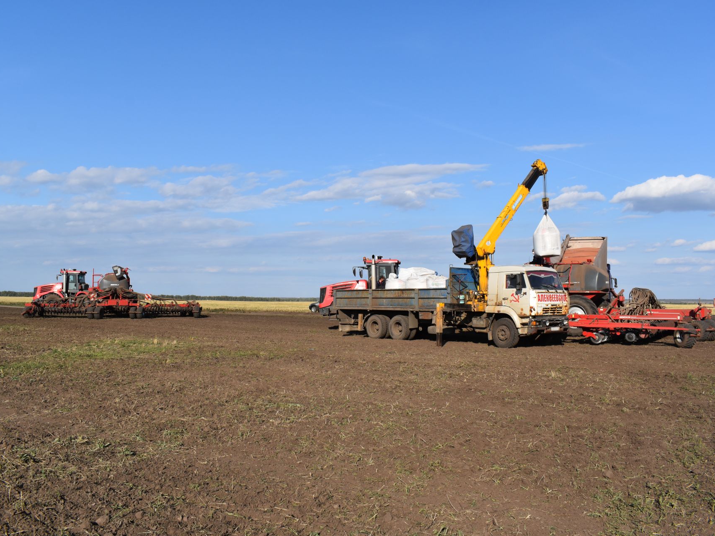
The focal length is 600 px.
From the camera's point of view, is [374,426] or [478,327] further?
[478,327]

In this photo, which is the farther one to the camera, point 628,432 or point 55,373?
point 55,373

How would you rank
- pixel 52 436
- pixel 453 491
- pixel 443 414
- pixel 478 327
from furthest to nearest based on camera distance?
pixel 478 327
pixel 443 414
pixel 52 436
pixel 453 491

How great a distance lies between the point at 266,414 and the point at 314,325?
68.0ft

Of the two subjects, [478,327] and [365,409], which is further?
[478,327]

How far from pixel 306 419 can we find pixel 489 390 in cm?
390

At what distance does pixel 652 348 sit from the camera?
60.4 ft

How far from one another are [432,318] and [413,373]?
7.05 metres

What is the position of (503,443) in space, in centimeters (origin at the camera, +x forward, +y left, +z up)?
(733, -176, -212)

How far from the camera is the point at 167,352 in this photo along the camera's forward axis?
52.9ft

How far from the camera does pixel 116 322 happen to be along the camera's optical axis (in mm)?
29372

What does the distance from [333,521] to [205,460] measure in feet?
6.73

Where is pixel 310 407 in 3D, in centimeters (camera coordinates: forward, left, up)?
(907, 71, -210)

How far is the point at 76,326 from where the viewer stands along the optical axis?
2600 cm

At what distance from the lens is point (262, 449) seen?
6.96 m

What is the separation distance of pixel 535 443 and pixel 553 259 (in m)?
14.5

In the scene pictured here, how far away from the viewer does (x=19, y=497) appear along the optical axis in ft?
17.1

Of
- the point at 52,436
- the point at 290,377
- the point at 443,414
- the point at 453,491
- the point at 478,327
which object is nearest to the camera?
the point at 453,491

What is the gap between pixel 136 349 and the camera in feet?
54.3

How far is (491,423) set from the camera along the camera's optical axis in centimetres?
827

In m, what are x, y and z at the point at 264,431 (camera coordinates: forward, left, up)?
(7.68, 1.19, -2.09)

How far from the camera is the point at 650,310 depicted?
759 inches

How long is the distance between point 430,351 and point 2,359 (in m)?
11.0
